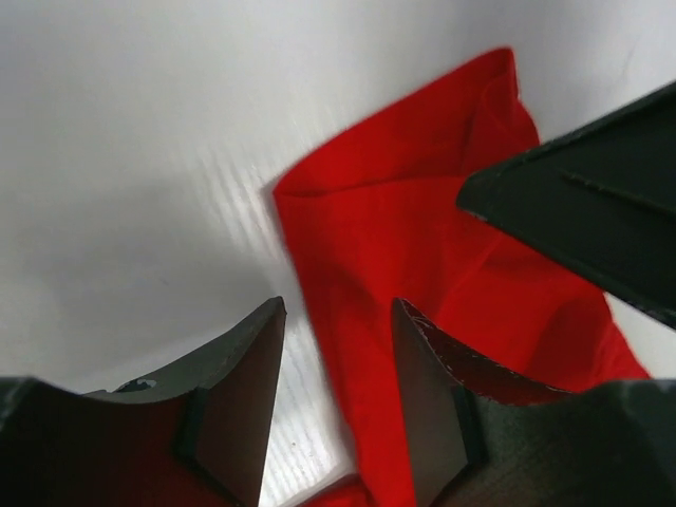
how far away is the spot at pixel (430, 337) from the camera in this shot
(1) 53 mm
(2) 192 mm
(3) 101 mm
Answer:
3
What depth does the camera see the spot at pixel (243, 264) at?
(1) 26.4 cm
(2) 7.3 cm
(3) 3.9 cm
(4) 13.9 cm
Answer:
4
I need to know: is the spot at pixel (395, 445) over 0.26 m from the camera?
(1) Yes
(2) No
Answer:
2
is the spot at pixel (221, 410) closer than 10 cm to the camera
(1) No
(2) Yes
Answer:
2
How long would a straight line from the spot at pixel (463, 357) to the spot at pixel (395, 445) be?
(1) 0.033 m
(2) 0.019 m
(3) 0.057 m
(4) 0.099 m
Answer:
4
